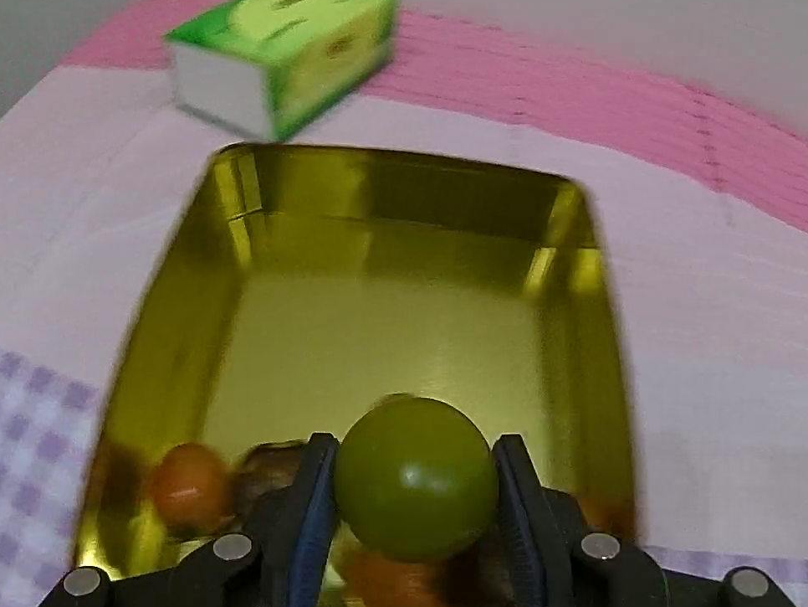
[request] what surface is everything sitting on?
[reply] a pink, white and purple-checked cloth
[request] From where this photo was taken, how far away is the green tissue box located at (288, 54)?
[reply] 25.1cm.
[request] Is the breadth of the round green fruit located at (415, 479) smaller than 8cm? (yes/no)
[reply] Yes.
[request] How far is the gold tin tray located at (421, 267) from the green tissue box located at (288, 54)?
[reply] 14.1cm.
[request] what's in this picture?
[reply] A black two-finger gripper holds a round green fruit-like object over a shiny gold tray with more round items in it, and a green and white box sits behind on a cloth.
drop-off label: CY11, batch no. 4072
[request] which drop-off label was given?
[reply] The drop-off label is CY11.
